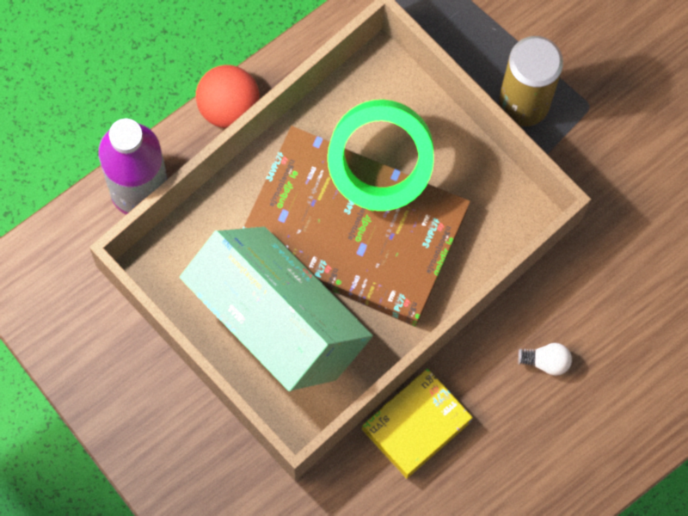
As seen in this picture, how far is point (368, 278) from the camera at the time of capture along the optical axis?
89.05 inches

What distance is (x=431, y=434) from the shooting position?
7.314 ft

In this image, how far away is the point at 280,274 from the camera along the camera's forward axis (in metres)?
2.181

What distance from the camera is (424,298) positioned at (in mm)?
2257

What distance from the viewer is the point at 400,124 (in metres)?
2.217

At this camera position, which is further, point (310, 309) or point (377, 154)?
point (377, 154)

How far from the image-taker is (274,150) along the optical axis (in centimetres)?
232.7

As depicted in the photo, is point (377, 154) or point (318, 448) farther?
point (377, 154)

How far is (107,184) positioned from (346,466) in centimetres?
37.0

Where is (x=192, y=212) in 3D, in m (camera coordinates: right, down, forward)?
(-0.156, -0.046, 2.308)

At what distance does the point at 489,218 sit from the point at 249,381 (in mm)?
298

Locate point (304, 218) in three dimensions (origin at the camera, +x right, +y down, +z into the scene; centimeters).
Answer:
(-4.0, -4.0, 227.7)

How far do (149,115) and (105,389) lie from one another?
0.869 m

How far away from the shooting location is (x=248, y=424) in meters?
2.210

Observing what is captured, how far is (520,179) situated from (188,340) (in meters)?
0.380

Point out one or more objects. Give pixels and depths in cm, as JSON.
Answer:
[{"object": "bottle", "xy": [131, 163], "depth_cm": 216.8}, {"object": "box", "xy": [275, 307], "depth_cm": 214.1}]

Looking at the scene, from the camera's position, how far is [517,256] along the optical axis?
7.307 ft
